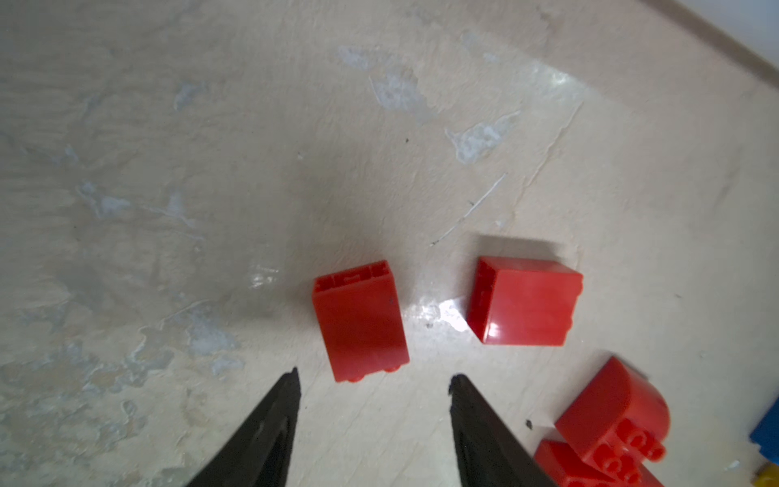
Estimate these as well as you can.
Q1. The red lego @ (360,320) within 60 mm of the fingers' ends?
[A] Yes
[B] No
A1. [A]

